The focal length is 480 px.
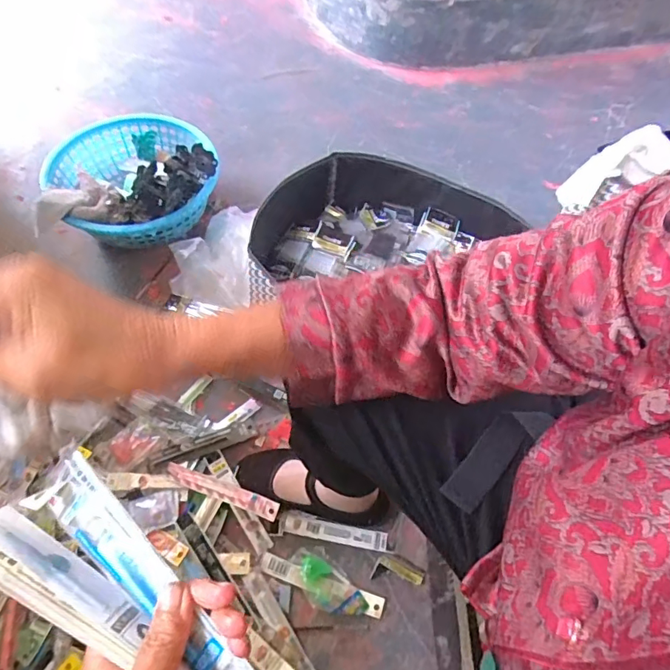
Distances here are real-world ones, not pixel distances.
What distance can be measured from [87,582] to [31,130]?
4.116 feet

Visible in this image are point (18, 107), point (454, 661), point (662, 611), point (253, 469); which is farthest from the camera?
point (18, 107)

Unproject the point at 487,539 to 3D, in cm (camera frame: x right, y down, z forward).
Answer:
(11.7, 15.7, 37.2)

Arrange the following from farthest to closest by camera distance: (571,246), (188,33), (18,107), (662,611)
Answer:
(188,33) > (18,107) > (571,246) > (662,611)

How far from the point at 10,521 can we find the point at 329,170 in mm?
775

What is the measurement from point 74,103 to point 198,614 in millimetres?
1369

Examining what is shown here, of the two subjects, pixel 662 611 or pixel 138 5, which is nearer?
pixel 662 611

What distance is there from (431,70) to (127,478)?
1.261m

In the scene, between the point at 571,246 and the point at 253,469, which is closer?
the point at 571,246

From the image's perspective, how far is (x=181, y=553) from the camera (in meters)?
0.651

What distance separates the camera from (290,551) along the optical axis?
27.16 inches

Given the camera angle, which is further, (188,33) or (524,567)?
(188,33)

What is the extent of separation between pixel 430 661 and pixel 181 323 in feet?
1.987

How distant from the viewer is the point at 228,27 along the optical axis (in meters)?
1.432

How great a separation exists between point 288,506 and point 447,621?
0.255 m

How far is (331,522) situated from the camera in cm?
71.2

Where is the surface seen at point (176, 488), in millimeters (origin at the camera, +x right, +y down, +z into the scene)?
(-235, 227, 719)

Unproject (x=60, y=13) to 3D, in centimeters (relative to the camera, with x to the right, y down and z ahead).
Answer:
(-86.9, -101.9, 153.7)

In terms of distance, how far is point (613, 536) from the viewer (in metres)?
0.204

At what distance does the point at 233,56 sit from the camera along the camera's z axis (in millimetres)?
1346

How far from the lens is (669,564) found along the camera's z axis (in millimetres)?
183

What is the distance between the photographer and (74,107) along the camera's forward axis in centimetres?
122.6

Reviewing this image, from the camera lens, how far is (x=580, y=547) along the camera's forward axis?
21.7cm
